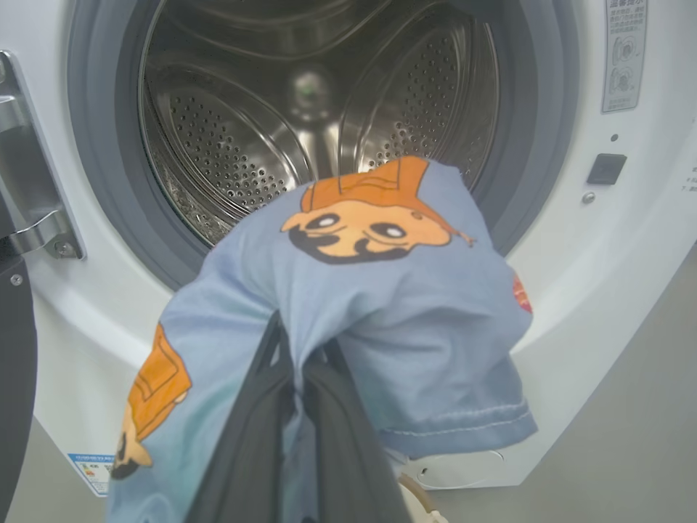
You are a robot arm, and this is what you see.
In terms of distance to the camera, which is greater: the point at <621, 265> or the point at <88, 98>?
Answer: The point at <621, 265>.
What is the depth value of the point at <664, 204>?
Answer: Approximately 10.9 inches.
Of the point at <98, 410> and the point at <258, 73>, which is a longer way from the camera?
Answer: The point at <258, 73>.
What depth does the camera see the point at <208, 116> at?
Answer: Approximately 20.6 inches.
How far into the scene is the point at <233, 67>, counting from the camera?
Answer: Approximately 18.6 inches.
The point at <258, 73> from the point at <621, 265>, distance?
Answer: Approximately 18.5 inches.
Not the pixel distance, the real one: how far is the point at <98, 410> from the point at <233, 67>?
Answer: Approximately 17.8 inches.
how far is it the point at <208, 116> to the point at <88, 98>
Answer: Approximately 14.0 inches.
